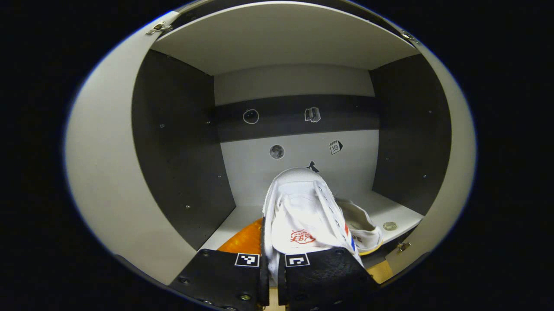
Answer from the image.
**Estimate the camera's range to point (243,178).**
30.6 centimetres

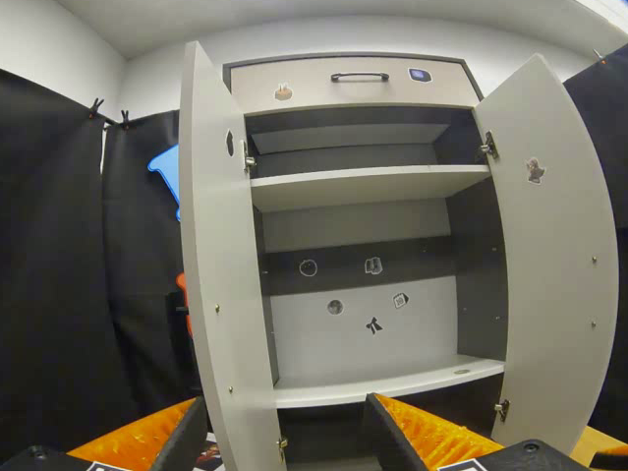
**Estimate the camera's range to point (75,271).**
71.2 centimetres

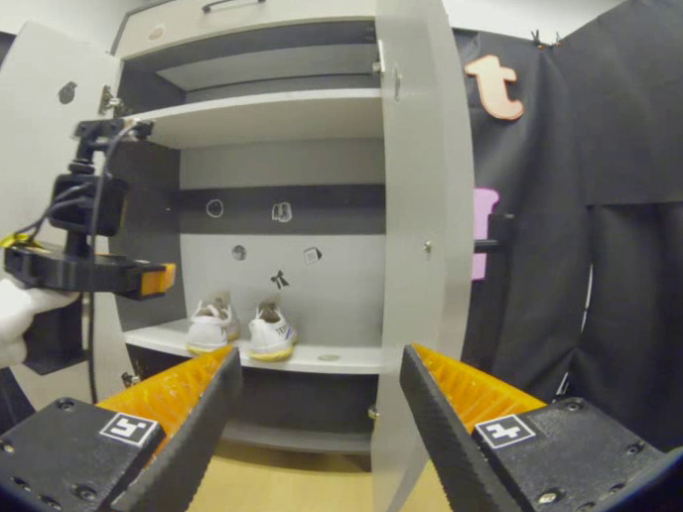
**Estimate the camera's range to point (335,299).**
72.3 centimetres

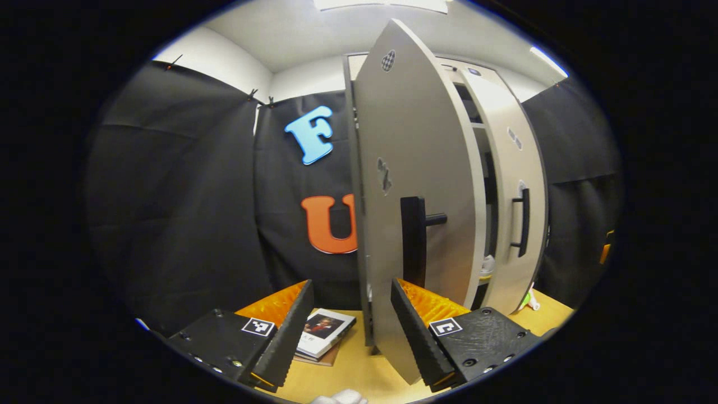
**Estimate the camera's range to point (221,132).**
59.5 centimetres

